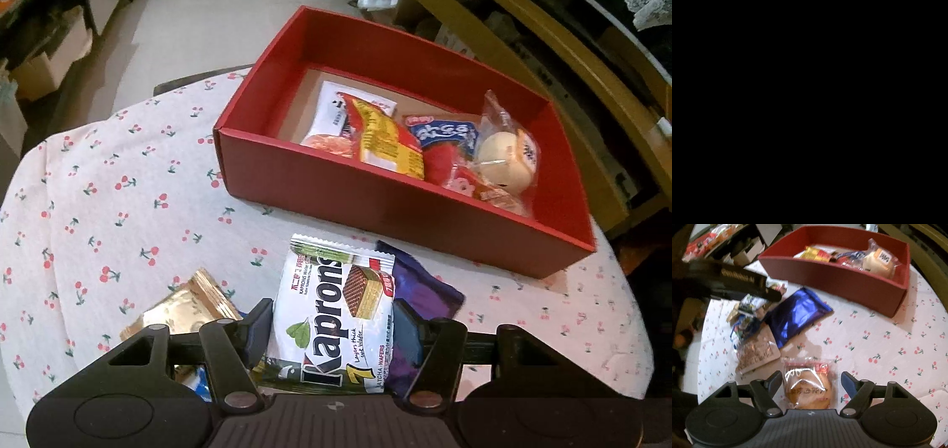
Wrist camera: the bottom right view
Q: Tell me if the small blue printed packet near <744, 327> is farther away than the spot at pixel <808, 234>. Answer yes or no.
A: no
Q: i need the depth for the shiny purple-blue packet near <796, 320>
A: 20.0 centimeters, roughly.
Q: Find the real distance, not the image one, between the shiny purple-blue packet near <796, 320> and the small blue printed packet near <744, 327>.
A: Somewhere around 10.1 centimeters.
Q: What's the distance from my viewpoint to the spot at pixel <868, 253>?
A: It's roughly 19.5 centimeters from the lens.
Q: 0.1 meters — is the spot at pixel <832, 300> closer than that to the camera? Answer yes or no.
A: no
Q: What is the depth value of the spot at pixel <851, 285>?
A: 17.1 centimeters from the camera.
